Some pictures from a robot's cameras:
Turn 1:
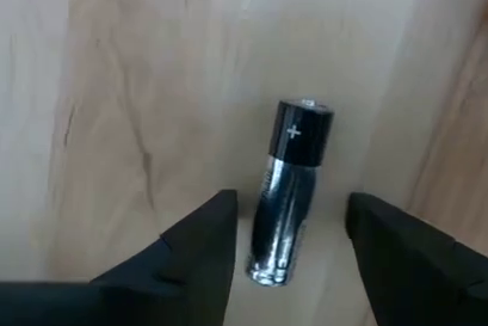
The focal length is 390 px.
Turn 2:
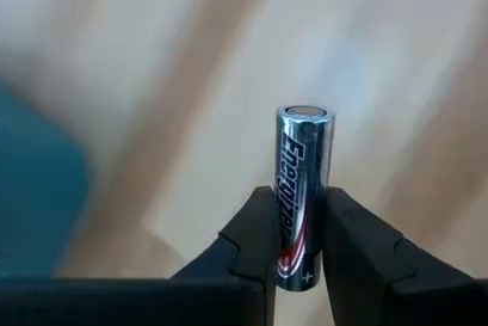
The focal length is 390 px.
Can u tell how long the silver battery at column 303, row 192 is 4.8 cm
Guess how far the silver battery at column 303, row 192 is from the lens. 9.3 cm
